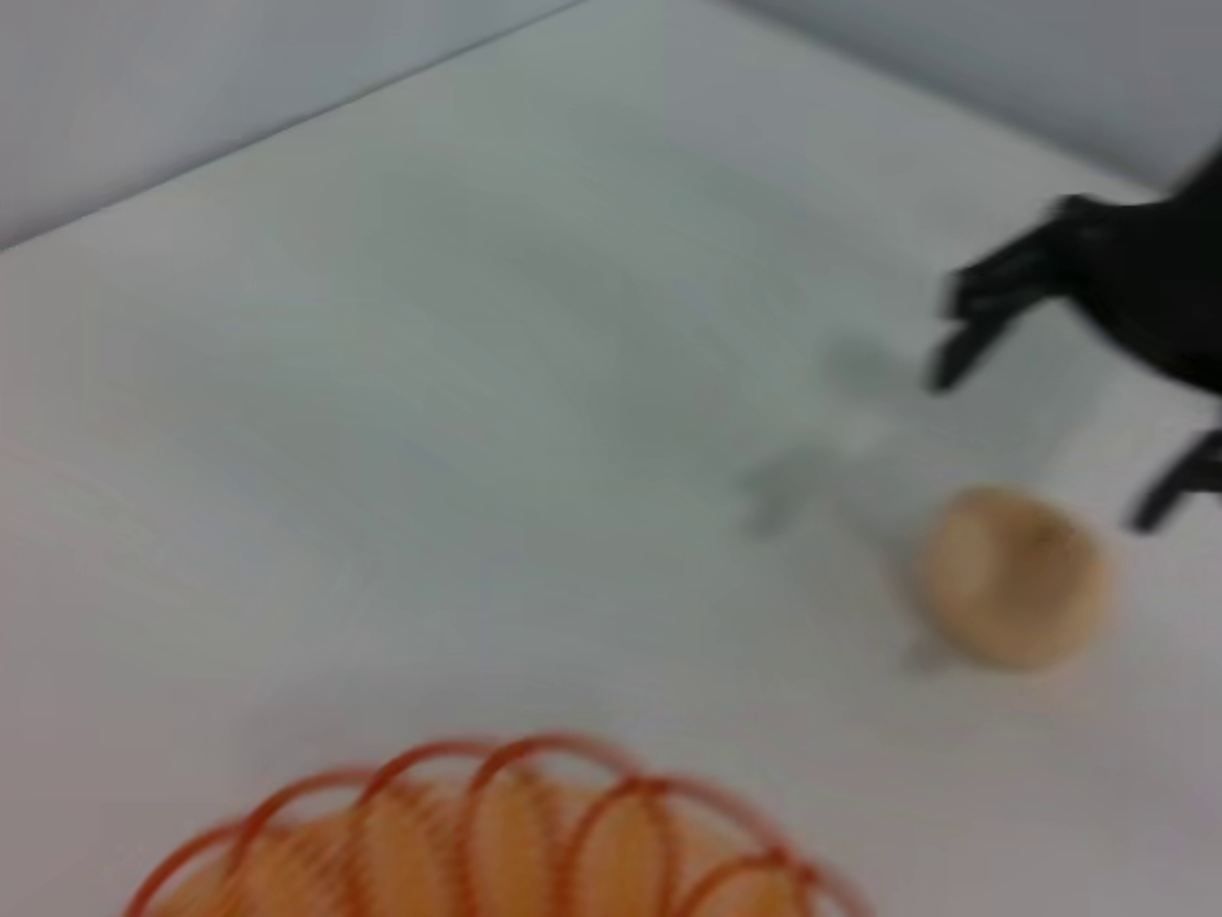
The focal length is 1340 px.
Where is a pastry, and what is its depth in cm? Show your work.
Location: (1013, 573)
Edges: (916, 556), (1104, 603)
Size in the image = sqrt((1104 - 916)^2 + (603 - 556)^2) = 194 px
Real size ≈ 6.7 cm
Depth = focal length * real size / size in the image = 1340 * 6.7 / 194 = 46.3 cm
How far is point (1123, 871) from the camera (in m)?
0.407
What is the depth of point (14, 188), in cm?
48.3
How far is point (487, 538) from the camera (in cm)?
44.2
